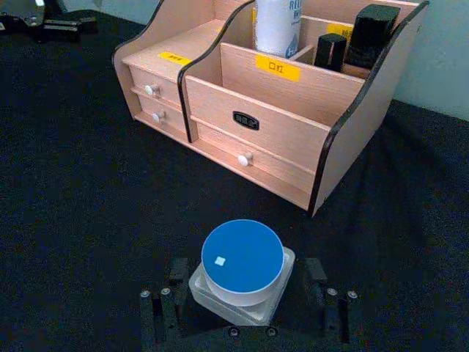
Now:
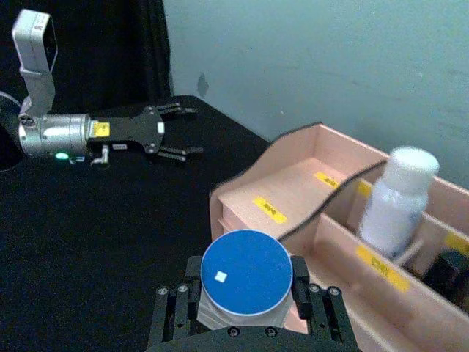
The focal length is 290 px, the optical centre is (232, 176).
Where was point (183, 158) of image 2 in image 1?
[74, 28]
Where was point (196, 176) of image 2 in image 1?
[106, 73]
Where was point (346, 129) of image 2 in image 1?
out of view
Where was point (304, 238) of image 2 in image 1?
[212, 72]
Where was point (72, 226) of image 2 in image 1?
out of view
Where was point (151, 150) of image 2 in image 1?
[33, 23]
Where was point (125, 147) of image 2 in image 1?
[2, 26]
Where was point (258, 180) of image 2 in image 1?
[161, 41]
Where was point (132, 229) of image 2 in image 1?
[46, 127]
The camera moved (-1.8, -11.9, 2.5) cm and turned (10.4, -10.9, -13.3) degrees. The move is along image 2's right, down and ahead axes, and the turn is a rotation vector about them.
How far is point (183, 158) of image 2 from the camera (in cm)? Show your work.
In image 1: (74, 28)
Lens distortion: small
With the camera's turn undone = (74, 28) rotated by (-10.4, 10.9, 13.3) degrees = (174, 75)
Shift in y = 75 - 158 = -83 px
Pixels from centre = 75 - 176 = -101 px
Depth = (focal length * move down - pixels from centre * move ahead) / shift = (290 * (-11.9) - (-101) * 2.5) / (-83) = (-3451 - (-252.5)) / (-83) = -3198.5 / (-83) = 38.5 cm
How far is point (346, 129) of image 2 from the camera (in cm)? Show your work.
In image 1: out of view, so can't triangulate
Depth: about 47.6 cm
